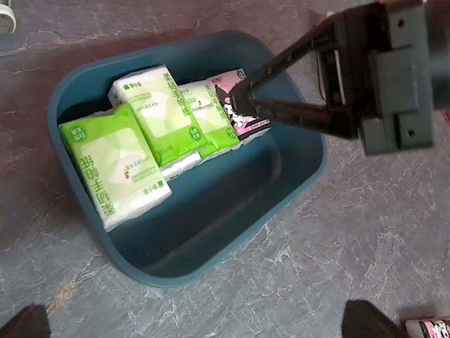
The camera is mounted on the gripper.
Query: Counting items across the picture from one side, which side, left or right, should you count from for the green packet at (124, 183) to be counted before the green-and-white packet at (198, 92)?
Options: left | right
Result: left
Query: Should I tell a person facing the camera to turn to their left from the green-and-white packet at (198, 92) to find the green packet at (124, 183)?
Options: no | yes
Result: no
